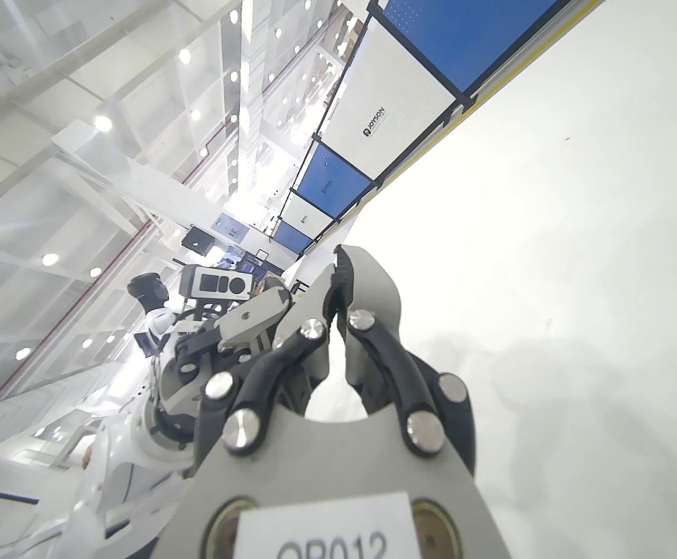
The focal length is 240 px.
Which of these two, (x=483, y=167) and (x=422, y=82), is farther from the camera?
(x=422, y=82)

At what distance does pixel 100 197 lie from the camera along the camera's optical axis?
3.582m

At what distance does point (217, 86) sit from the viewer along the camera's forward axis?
4110 mm

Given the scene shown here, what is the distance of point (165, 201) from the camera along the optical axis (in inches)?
134.34

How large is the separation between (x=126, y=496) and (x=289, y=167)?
5698 millimetres

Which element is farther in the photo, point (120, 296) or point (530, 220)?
point (120, 296)

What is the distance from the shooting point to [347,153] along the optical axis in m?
2.581

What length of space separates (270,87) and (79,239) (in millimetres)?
4332

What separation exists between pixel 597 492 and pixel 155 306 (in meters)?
1.678

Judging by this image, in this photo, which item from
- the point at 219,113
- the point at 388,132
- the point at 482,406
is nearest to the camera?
the point at 482,406

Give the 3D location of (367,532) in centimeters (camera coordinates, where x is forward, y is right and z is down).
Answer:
(4.3, 0.3, 4.9)

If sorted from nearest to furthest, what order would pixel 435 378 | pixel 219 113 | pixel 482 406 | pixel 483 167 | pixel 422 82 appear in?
pixel 435 378
pixel 482 406
pixel 483 167
pixel 422 82
pixel 219 113

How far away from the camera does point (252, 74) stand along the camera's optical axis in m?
4.270

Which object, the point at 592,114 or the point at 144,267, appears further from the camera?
the point at 144,267

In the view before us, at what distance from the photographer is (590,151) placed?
18.8cm

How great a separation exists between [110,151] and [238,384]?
466.0cm

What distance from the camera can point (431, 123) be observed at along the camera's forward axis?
7.113 feet

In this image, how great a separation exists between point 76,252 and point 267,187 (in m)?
3.369

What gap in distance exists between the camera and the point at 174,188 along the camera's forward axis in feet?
11.423

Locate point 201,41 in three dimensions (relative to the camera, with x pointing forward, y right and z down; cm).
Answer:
(351.4, -226.3, -330.5)

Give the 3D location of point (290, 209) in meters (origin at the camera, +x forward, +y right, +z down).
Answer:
(3.536, -0.941, -0.795)

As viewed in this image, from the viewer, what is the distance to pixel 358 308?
0.100 meters

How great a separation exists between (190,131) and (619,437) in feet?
18.469
